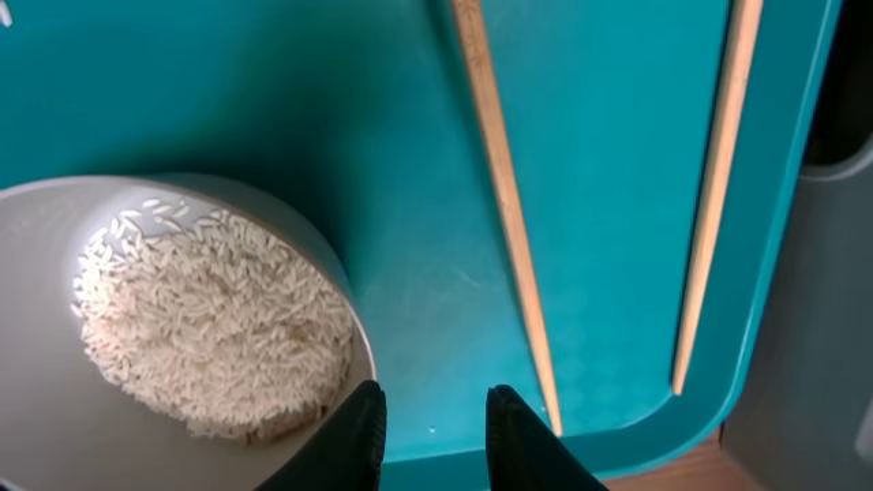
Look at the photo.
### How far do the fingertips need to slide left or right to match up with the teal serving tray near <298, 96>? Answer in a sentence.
The lateral offset of the teal serving tray near <298, 96> from the gripper fingertips is 4.3 cm left.

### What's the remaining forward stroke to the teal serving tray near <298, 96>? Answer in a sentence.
For the fingertips to be even with the teal serving tray near <298, 96>, the arm must advance 7.4 cm.

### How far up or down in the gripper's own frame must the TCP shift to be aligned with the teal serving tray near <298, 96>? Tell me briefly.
You'd move 5.4 cm up.

